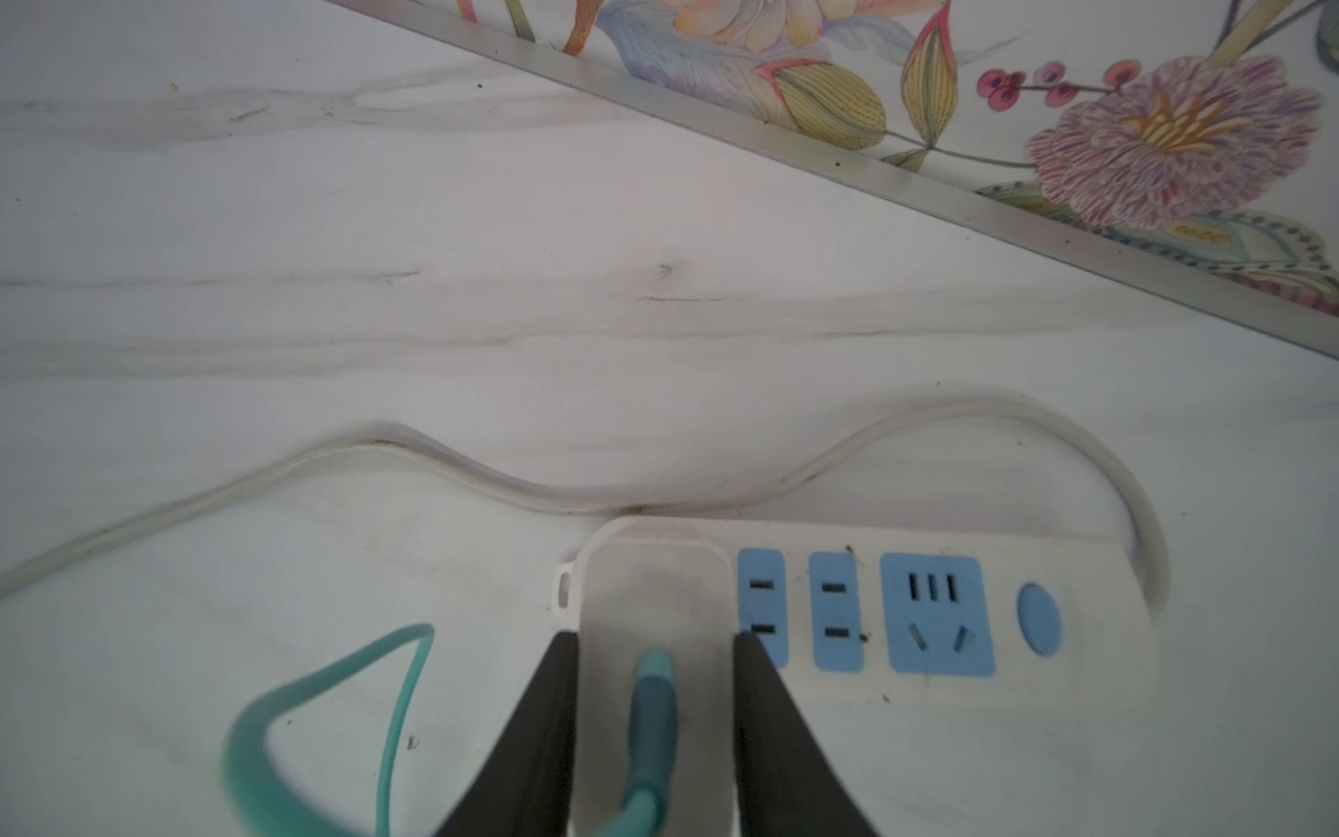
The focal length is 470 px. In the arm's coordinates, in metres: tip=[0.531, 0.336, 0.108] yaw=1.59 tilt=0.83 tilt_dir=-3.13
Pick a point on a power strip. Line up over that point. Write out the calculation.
Power strip: pixel (886, 614)
Going straight down, the gripper lands at: (657, 668)
Offset right in the picture ~ 0.065 m
Offset up in the picture ~ 0.009 m
Picture right, in the arm's axes = (cos(yaw), sin(yaw)) = (cos(1.59), sin(1.59)) = (-0.019, 1.000)
Picture up, in the arm's axes = (-sin(yaw), cos(yaw)) = (-1.000, -0.019)
Move = offset right * picture right + offset up * picture up = 0.065 * (-0.019, 1.000) + 0.009 * (-1.000, -0.019) = (-0.010, 0.065) m
Target = tip + move = (0.531, 0.336) + (-0.010, 0.065) = (0.521, 0.401) m
Length of the move = sqrt((-0.010)**2 + 0.065**2) = 0.066 m
Lined up before moving (within 0.02 m)? 0.066 >= 0.02, so no
